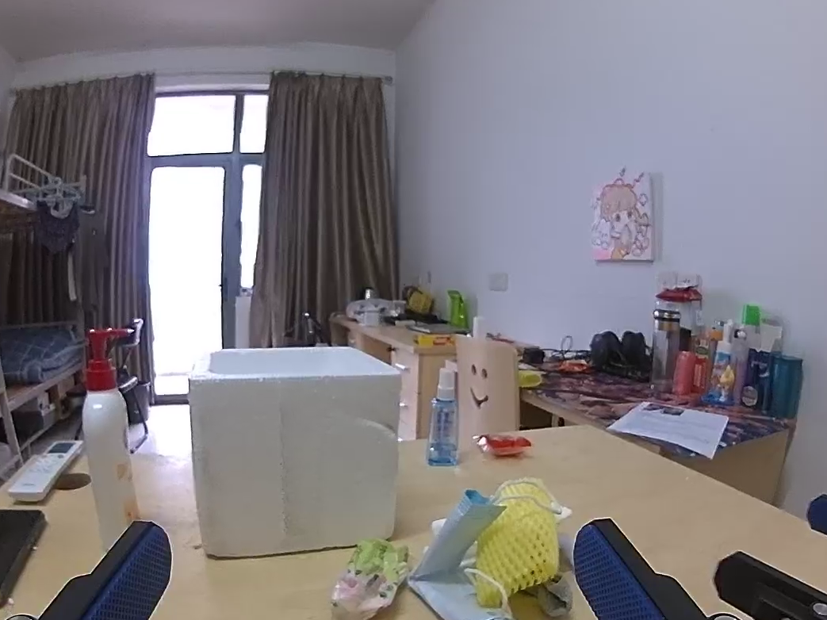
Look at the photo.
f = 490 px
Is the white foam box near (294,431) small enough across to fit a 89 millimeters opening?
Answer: No.
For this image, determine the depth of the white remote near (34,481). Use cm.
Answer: The camera is 46.3 centimeters from the white remote near (34,481).
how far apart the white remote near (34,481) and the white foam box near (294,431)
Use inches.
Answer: Best guess: 13.7 inches.
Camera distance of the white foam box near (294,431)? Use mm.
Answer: The depth is 385 millimeters.
